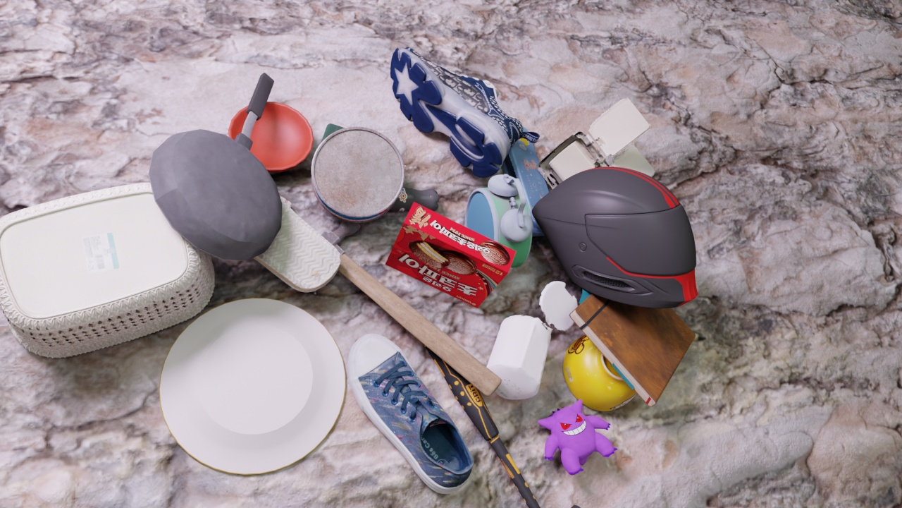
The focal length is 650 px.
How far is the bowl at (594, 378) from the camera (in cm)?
94.5
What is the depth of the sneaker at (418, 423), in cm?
83.3
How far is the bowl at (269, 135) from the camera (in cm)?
97.0
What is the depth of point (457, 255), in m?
0.894
